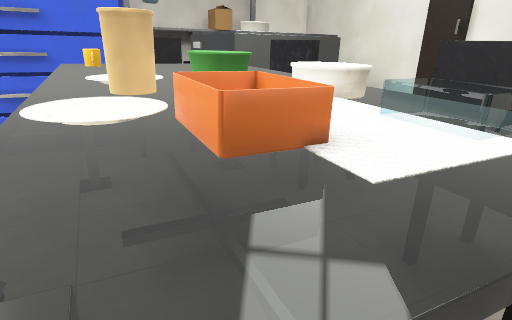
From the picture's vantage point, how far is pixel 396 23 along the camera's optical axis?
3424mm

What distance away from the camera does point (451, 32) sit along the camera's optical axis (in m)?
2.882

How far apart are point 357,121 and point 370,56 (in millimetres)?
3537

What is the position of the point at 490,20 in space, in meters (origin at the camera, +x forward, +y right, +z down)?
(2.629, 1.891, -1.125)

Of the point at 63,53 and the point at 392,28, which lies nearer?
the point at 63,53

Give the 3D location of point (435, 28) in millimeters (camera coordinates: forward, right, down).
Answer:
(3009, 1657, -1214)

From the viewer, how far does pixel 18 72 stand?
241.5 centimetres

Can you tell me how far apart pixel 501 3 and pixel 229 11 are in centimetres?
270.1

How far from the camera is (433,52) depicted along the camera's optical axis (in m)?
3.055

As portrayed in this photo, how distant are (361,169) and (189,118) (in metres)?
0.289

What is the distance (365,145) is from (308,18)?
187.66 inches

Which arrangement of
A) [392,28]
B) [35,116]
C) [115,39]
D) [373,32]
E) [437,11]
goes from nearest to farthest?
[35,116], [115,39], [437,11], [392,28], [373,32]

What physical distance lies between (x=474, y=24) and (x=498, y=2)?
0.706ft

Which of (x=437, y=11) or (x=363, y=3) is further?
(x=363, y=3)

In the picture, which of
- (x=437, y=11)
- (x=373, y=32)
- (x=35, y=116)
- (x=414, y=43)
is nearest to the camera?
(x=35, y=116)

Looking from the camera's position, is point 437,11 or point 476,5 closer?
point 476,5

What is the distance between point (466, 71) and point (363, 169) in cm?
92.8

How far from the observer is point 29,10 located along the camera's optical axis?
7.457 feet

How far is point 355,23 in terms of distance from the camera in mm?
3942

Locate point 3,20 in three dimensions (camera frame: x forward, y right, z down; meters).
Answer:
(2.266, -1.755, -0.970)

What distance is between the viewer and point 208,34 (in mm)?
2948

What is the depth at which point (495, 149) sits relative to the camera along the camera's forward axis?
48.7 cm

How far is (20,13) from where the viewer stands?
2294 mm
